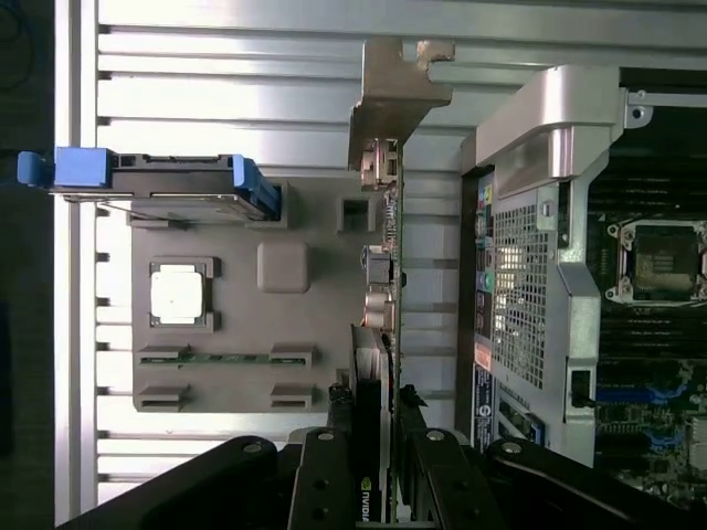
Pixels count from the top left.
### Along the viewing direction, how far away is the gpu located at (372,353)? A rough figure will do.
about 143 millimetres

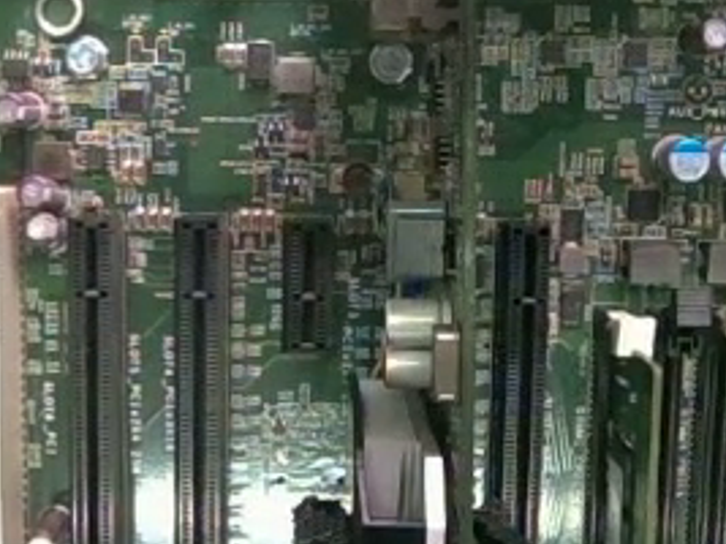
### Along the viewing direction, how far away is the motherboard located at (216,85)? A rough figure will do.
about 205 millimetres

